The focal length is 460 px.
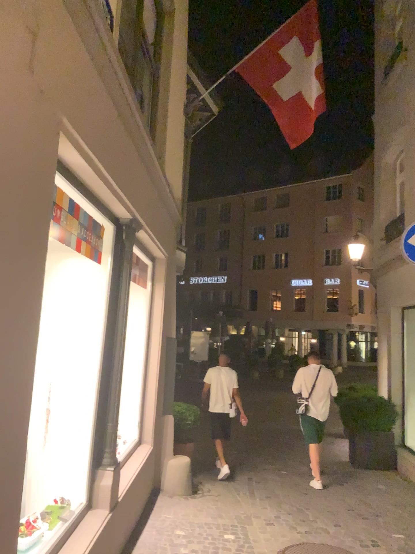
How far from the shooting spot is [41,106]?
1.81 metres

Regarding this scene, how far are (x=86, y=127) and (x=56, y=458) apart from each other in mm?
2475

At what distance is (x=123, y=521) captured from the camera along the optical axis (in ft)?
12.9

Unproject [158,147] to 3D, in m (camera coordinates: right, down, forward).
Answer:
(-0.46, -1.17, 4.38)

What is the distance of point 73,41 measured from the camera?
2.08 meters

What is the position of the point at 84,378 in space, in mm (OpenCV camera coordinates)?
(-945, 831, 3572)

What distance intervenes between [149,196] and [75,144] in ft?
6.30

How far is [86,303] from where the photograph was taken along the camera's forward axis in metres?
3.63

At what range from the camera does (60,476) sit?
3.48m

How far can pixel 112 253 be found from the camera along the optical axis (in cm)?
378

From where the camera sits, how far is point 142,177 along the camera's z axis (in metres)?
3.80

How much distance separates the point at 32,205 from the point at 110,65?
3.96 ft

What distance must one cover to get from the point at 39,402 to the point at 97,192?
1702 mm

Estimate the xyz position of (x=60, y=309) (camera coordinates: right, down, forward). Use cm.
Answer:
(-115, 30, 364)

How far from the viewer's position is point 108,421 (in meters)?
3.66

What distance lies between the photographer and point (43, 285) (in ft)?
12.0
